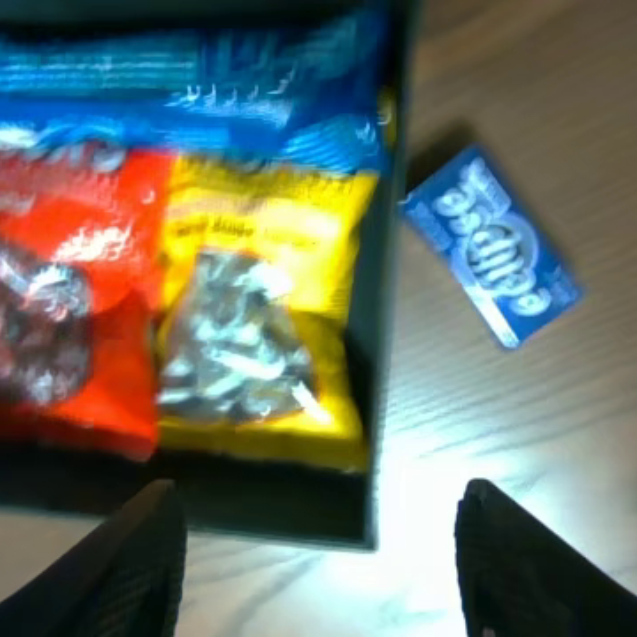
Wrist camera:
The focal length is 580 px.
[request] If you spun the picture half a turn, which of the yellow packet located at [259, 291] or the blue packet located at [124, 80] would sit higher in the frame?
[reply] The yellow packet.
[request] If you cut the picture in two and binned the half with the red packet located at [45, 291], which half, right or left, did you bin?
[reply] Left.
[request] To switch this shot from landscape to portrait, suppose you rotate it a quarter turn to the left, counterclockwise. Would the yellow packet located at [259, 291] then sit below or above the blue packet located at [124, 80]?
[reply] Above.
[request] As a shutter curtain closes across the frame starting from the left, which is hidden last, the blue packet located at [124, 80] or the yellow packet located at [259, 291]?
[reply] The yellow packet.
[request] Suppose the image is cut down the middle and the two halves trade places. Would the red packet located at [45, 291] then sit in the right-hand half?
[reply] Yes.
